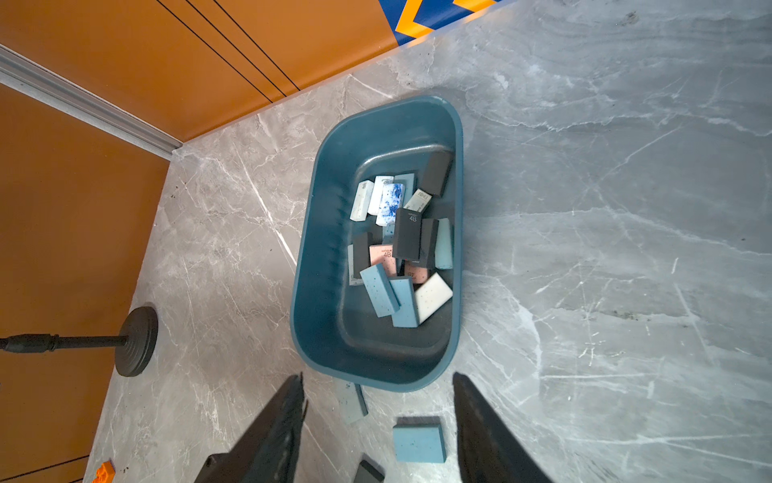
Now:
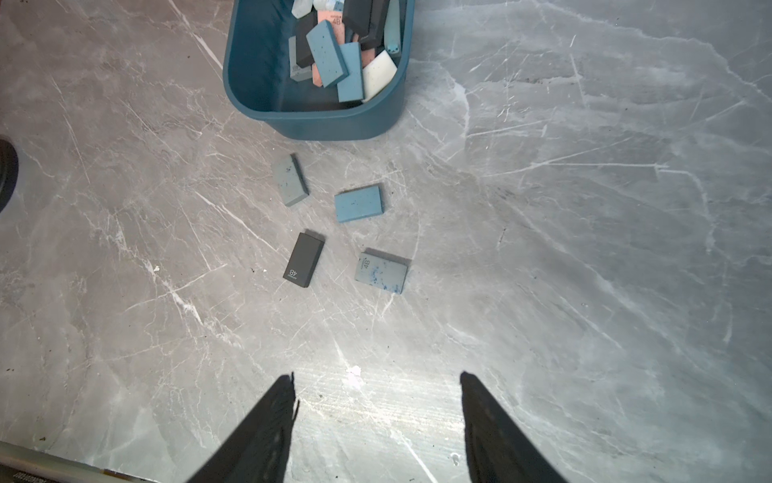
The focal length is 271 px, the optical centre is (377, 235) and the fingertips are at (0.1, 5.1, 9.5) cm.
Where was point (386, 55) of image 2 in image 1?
[438, 278]
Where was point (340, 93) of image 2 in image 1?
[394, 321]
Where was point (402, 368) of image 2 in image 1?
out of view
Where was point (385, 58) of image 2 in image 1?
[437, 281]
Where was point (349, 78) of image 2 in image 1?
[402, 309]
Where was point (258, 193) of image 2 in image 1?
[322, 399]
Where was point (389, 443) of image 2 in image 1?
out of view
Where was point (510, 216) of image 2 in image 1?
out of view
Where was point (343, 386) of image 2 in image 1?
out of view
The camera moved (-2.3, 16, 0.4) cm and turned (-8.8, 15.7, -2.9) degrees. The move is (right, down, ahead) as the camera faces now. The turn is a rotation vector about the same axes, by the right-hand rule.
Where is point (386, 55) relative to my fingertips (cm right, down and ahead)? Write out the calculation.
Match in image 1: (438, 278)
Lens distortion: small, but non-square pixels can throw off triangulation
Depth by eye: about 26.0 cm
Right of the camera: about 0.9 cm
Down from the camera: about -16.1 cm
Offset = (right, down, depth) - fingertips = (0.9, -16.1, 26.0) - (0.1, 5.1, 9.5) = (0.8, -21.2, 16.5) cm
Would the fingertips close on that exact spot? no
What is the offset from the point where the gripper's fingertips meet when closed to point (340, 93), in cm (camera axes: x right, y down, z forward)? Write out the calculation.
Match in image 1: (394, 321)
Lens distortion: small, but non-square pixels can throw off triangulation
Depth by eye: about 25.8 cm
Right of the camera: about -3.5 cm
Down from the camera: about -12.6 cm
Offset = (right, down, depth) - fingertips = (-3.5, -12.6, 25.8) - (0.1, 5.1, 9.5) = (-3.6, -17.7, 16.3) cm
Would the fingertips close on that exact spot? no
